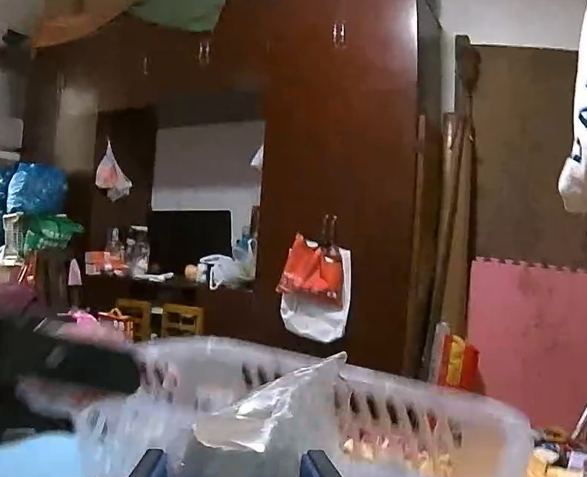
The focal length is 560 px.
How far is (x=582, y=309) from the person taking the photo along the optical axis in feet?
8.200

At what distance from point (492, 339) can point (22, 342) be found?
9.037ft

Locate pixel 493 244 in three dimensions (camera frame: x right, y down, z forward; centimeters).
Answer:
(104.1, 0.5, 279.1)

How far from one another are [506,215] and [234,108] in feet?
5.249

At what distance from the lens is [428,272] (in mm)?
2634

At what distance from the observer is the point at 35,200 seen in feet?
10.229

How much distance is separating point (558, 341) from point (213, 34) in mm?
2421

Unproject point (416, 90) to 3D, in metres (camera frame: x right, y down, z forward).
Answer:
(0.572, -0.692, 2.490)

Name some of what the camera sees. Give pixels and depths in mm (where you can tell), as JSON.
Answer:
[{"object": "crumpled clear plastic bag", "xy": [265, 429]}, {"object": "pink mat", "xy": [534, 339], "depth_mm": 2568}, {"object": "brown wardrobe", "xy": [340, 167], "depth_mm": 2628}]

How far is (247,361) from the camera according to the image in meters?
0.459

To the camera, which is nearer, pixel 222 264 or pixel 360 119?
pixel 360 119

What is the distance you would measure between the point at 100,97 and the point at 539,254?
8.917ft

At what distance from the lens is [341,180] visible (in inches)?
103.07

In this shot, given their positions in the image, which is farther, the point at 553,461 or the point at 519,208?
the point at 519,208

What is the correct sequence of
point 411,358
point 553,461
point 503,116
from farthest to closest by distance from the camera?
point 503,116
point 411,358
point 553,461

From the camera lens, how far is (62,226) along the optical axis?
316.5 cm

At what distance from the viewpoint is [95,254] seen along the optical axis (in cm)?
323.5

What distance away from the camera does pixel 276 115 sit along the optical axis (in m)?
2.782
